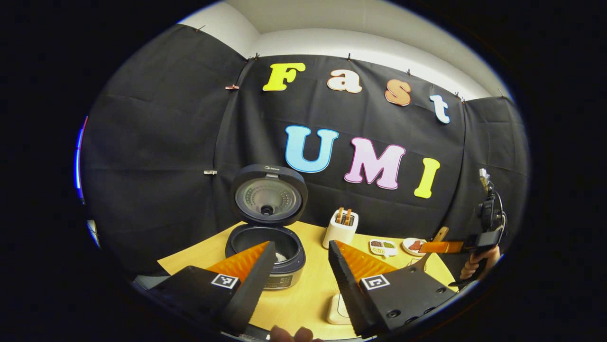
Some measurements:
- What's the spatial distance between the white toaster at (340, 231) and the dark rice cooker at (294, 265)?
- Roughly 34.0 cm.
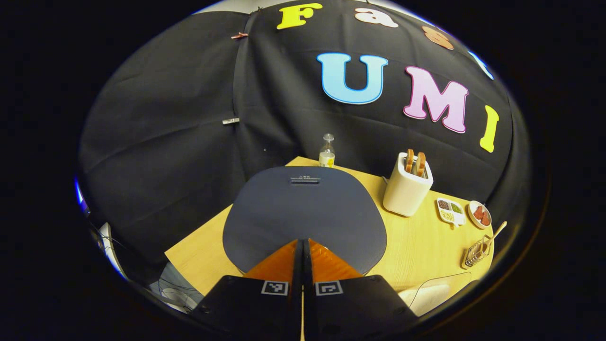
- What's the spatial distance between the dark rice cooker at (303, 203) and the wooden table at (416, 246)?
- Roughly 39.0 cm.
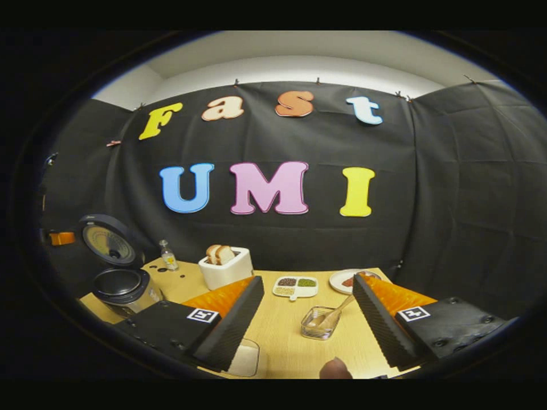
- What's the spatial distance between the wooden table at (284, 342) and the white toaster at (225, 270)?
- Roughly 30.7 cm.
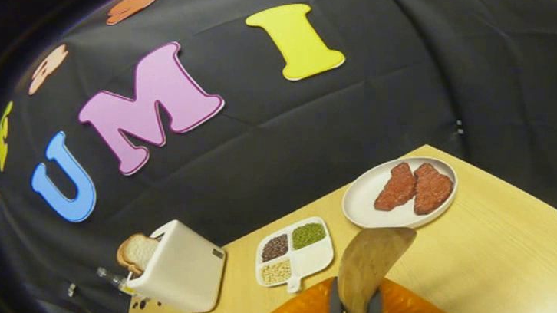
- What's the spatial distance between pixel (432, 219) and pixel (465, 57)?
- Roughly 57.1 cm.
